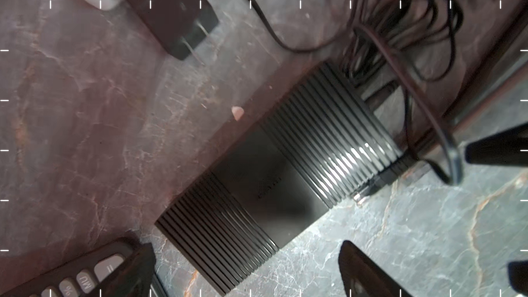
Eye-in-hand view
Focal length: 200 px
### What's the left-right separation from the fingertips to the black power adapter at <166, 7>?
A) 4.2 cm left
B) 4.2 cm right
A) 4.2 cm left

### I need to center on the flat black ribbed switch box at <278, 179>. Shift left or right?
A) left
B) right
B) right

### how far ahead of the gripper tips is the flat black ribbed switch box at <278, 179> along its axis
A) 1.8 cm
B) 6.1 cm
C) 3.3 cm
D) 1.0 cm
C) 3.3 cm

